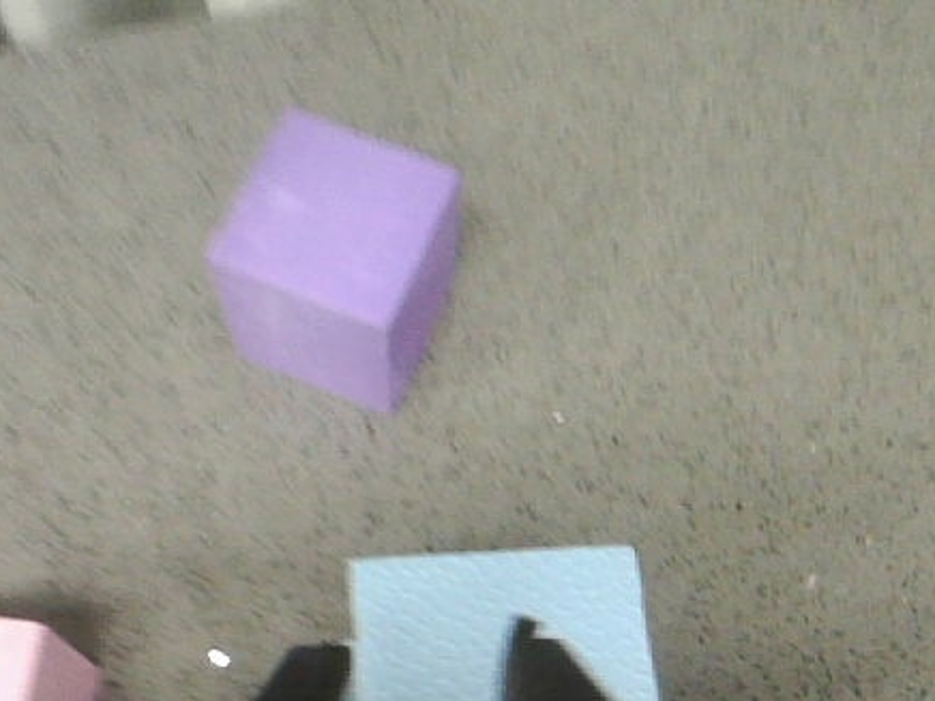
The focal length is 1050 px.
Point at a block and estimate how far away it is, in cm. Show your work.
Position in the image: (331, 256)
Edge pixels: (287, 373), (380, 142)
Span in pixels = √((380 - 287)² + (373 - 142)²) = 249 px
True span ≈ 8.1 cm
Distance from the camera = focal length × true span / span in pixels = 1050 × 8.1 / 249 = 34.2 cm
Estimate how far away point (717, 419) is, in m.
0.362
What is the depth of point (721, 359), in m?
0.371
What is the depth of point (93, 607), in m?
0.332
